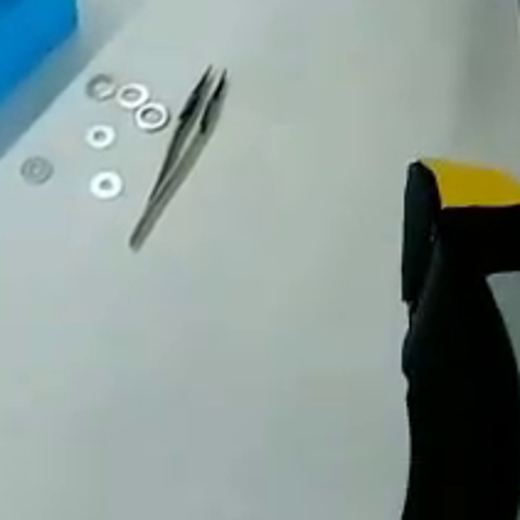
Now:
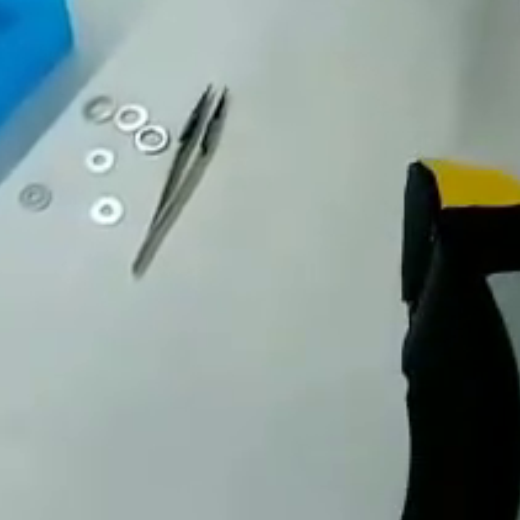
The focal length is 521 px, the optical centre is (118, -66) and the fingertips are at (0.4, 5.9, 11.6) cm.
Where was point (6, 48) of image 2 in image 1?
[11, 25]
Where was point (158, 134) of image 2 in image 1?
[158, 112]
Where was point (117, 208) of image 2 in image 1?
[116, 183]
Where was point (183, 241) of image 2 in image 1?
[179, 217]
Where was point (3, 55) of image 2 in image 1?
[9, 32]
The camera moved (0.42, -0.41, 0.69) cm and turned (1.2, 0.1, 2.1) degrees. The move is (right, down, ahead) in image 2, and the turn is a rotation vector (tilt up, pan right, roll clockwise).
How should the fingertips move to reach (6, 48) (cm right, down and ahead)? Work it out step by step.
Same point in image 1: (11, 25)
Lens distortion: small
With the camera's turn undone = (11, 25) rotated by (-1.2, -0.1, -2.1) degrees = (13, 40)
Shift in y = 40 − 48 = -8 px, too small to triangulate
Depth by eye ≈ 27.8 cm
Right of the camera ≈ -6.2 cm
Down from the camera ≈ 6.3 cm
From the fingertips = (right, down, depth) − fingertips = (-6.2, 6.3, 27.8) − (0.4, 5.9, 11.6) = (-6.6, 0.4, 16.2) cm
Would the fingertips close on that exact spot? no
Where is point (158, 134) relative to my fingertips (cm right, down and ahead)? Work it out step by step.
Same point in image 1: (158, 112)
Lens distortion: too large to triangulate
Depth by eye ≈ 26.7 cm
Right of the camera ≈ 2.2 cm
Down from the camera ≈ 10.8 cm
From the fingertips = (right, down, depth) − fingertips = (2.2, 10.8, 26.7) − (0.4, 5.9, 11.6) = (1.8, 4.9, 15.1) cm
Would the fingertips close on that exact spot? no
